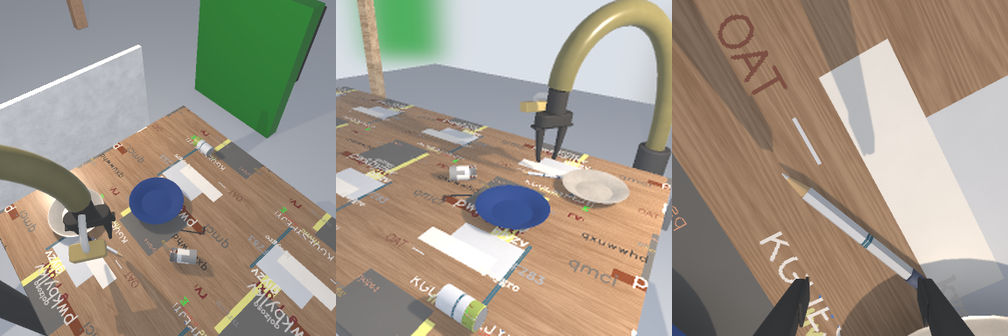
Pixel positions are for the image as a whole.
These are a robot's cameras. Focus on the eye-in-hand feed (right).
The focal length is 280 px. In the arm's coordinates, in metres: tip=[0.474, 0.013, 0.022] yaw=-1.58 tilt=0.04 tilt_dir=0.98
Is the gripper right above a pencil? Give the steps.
Pencil: pixel (856, 232)
Spot straight below the gripper: (865, 242)
Gap right in the image ≈ -0.005 m
Gap up in the image ≈ 0.005 m
Image right, in the arm's axes = (cos(yaw), sin(yaw)) = (cos(-1.58), sin(-1.58)) = (-0.009, -1.000)
Image up, in the arm's axes = (-sin(yaw), cos(yaw)) = (1.000, -0.009)
Move = gap right × image right + gap up × image up = -0.005 × (-0.009, -1.000) + 0.005 × (1.000, -0.009) = (0.005, 0.005) m
Target = tip + move = (0.474, 0.013) + (0.005, 0.005) = (0.479, 0.018) m
Length of the move = √(0.005² + 0.005²) = 0.007 m
Lined up (within 0.02 m)? 0.007 < 0.02, so yes
